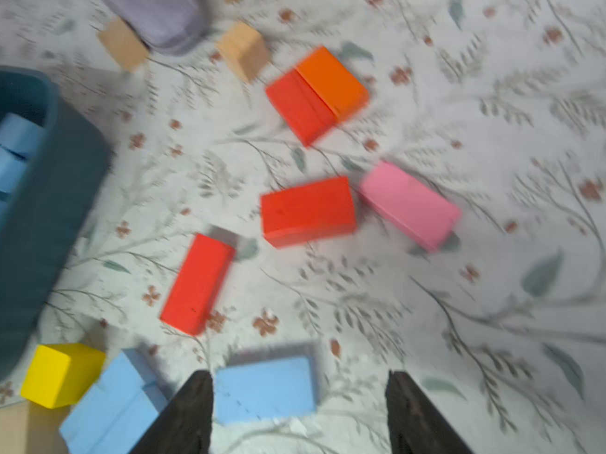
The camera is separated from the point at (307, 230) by 19.5cm.
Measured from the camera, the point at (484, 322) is 18.6cm away.
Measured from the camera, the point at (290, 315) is 21.1cm away.
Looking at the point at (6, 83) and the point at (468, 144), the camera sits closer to the point at (468, 144).
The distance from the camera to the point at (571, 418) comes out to 16.6cm.
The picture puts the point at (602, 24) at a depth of 21.9cm.
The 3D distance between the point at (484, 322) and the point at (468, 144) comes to 11.0cm.
